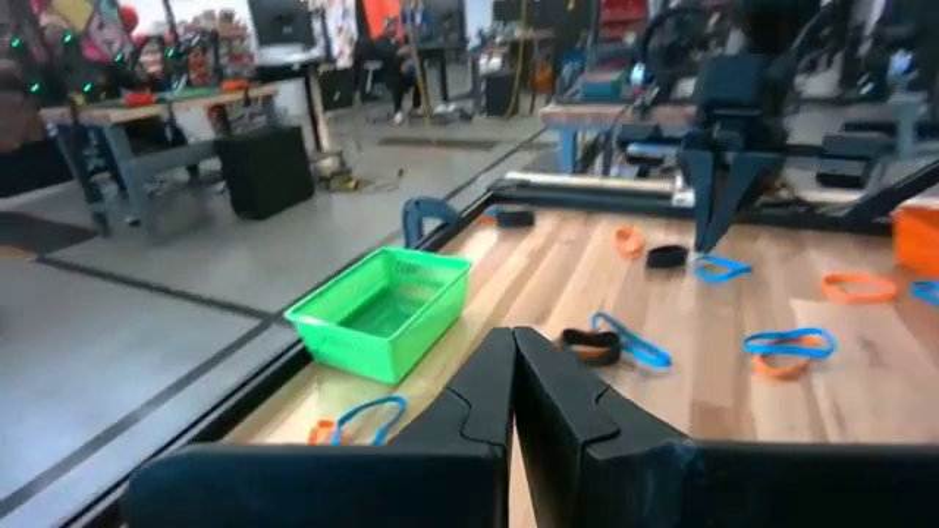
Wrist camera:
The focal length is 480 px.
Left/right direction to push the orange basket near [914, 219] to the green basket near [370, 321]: left.
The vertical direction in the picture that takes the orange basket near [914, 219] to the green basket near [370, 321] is down.
